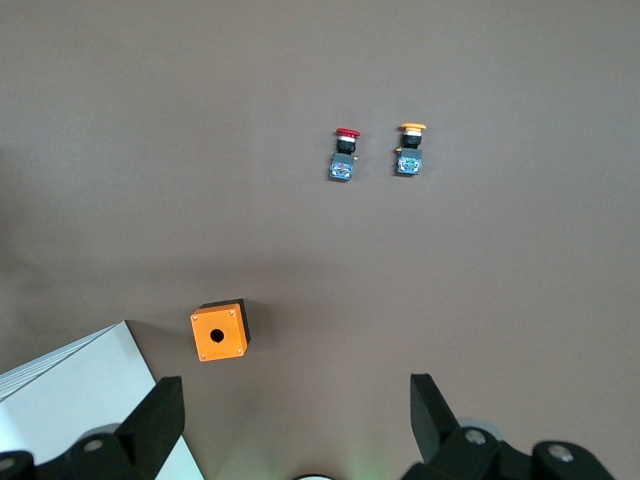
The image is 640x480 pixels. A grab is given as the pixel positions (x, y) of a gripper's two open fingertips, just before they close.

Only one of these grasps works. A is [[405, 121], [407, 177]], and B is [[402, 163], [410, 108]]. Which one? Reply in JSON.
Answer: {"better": "A", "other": "finger_hits_object"}

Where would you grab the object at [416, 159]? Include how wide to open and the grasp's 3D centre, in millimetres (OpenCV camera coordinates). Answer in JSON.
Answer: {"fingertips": [[407, 121], [408, 177]], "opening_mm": 89, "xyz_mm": [137, -147, 618]}

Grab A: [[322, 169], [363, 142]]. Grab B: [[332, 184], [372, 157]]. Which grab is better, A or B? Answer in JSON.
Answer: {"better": "A", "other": "slips"}

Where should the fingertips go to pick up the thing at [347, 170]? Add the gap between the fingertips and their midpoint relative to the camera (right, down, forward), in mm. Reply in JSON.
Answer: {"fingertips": [[328, 152], [361, 158]], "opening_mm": 53, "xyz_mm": [36, -138, 620]}

